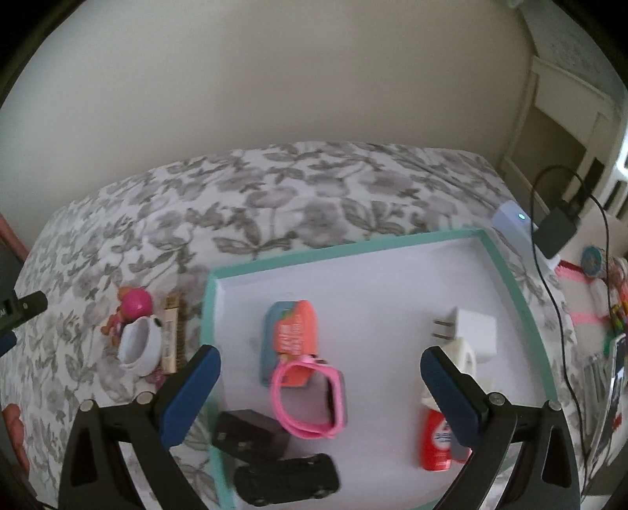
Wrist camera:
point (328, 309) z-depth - 0.214 m
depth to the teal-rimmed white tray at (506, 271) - 0.198 m
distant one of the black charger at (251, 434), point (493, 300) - point (493, 300)
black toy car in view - true
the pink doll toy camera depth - 0.191 m
